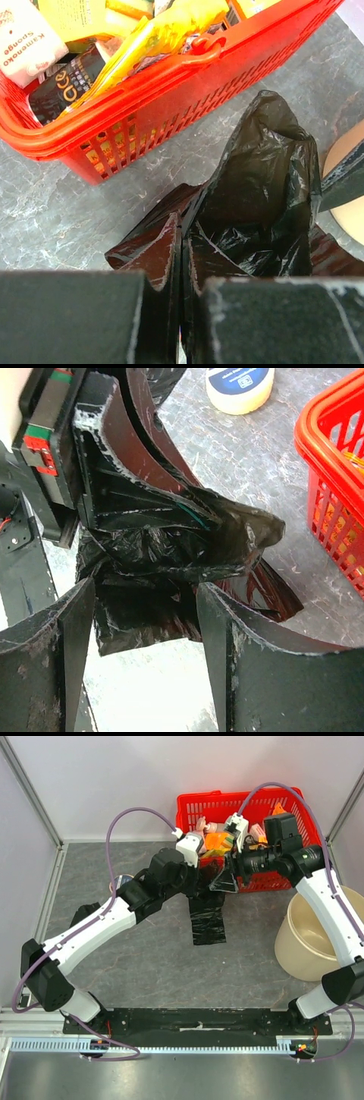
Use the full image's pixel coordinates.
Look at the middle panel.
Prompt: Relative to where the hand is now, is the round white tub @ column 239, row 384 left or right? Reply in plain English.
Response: To center on the round white tub @ column 239, row 384, the arm must translate right.

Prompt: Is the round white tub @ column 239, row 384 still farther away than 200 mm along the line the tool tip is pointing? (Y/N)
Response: Y

